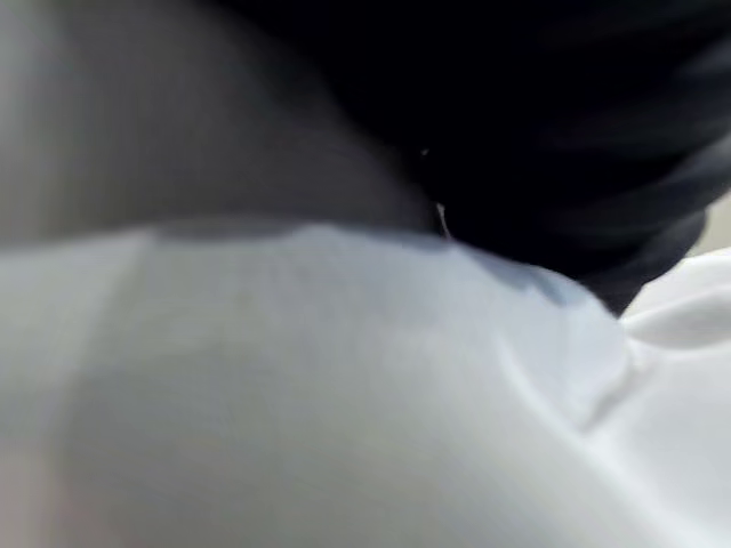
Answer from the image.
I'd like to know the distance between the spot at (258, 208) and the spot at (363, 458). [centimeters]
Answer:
8.5 centimeters
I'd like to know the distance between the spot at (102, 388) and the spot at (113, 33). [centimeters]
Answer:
10.4 centimeters
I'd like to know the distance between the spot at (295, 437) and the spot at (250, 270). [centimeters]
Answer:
5.0 centimeters
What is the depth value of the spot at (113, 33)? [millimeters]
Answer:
101 millimeters
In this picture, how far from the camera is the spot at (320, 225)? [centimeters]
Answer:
12.0 centimeters
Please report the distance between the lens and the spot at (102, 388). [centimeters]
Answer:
6.4 centimeters
